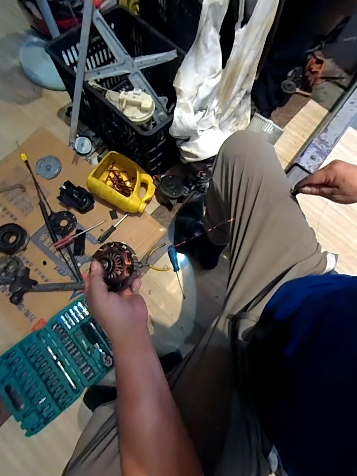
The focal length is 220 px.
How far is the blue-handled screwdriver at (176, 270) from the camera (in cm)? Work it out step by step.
Opposite edges: (170, 245), (183, 299)
True span parallel to the image plane: about 20.7 cm
Apparent span = sqrt((183 - 170)^2 + (299 - 245)^2) = 56 px
Depth = focal length * true span / apparent span = 220 * 20.7 / 56 = 81.3 cm
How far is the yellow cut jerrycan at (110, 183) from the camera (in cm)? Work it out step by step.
Opposite edges: (95, 167), (151, 200)
True span parallel to the image plane: about 25.1 cm
Apparent span = sqrt((151 - 95)^2 + (200 - 167)^2) = 65 px
Depth = focal length * true span / apparent span = 220 * 25.1 / 65 = 85.0 cm
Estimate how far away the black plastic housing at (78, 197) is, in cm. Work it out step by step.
Opposite edges: (59, 189), (94, 206)
True span parallel to the image plane: about 14.9 cm
Apparent span = sqrt((94 - 59)^2 + (206 - 189)^2) = 39 px
Depth = focal length * true span / apparent span = 220 * 14.9 / 39 = 84.1 cm
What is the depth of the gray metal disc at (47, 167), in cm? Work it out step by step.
Opposite edges: (35, 167), (62, 167)
True span parallel to the image plane: about 10.9 cm
Apparent span = 62 - 35 = 27 px
Depth = focal length * true span / apparent span = 220 * 10.9 / 27 = 88.8 cm
